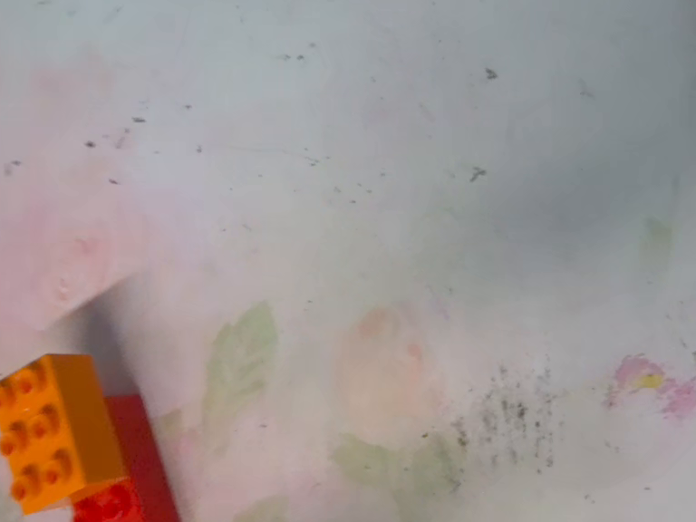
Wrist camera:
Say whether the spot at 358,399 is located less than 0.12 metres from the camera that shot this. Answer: no
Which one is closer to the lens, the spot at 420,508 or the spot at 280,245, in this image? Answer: spot at 420,508
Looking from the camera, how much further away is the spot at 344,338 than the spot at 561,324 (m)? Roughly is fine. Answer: 0.03
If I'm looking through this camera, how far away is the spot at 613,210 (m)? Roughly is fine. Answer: 0.20
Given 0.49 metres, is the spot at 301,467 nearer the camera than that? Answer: yes
